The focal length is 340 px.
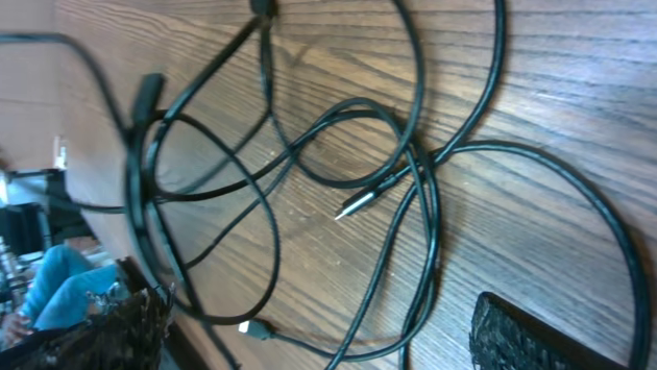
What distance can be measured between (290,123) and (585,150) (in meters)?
0.18

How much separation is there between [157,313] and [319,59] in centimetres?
18.2

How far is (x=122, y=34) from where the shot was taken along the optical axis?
0.44m

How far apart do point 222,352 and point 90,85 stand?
0.50m

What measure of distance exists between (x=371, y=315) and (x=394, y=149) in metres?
0.11

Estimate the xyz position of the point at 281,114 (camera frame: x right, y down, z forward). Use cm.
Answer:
(-3.6, -5.3, 25.3)

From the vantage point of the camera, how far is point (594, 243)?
0.453 ft

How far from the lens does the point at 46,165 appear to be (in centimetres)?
74.2

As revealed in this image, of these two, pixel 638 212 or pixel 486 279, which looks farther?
pixel 486 279

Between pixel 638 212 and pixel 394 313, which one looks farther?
pixel 394 313

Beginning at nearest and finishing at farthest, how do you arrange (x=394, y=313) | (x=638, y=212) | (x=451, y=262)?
(x=638, y=212) → (x=451, y=262) → (x=394, y=313)

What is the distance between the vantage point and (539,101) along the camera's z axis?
144 millimetres

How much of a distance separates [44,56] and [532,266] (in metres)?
0.90

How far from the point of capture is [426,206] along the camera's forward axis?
0.590ft

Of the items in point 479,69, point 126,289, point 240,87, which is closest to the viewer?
point 479,69

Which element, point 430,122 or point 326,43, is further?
point 326,43

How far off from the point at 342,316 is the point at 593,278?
15.0cm

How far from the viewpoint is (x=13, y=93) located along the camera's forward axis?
0.66 m

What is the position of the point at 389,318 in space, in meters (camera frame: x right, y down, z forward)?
(0.038, 0.083, 0.211)

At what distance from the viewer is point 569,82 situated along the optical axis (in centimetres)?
13.7

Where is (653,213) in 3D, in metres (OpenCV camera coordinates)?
(0.120, 0.010, 0.126)

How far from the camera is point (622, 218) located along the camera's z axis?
131 mm

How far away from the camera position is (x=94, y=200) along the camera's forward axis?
2.079 ft
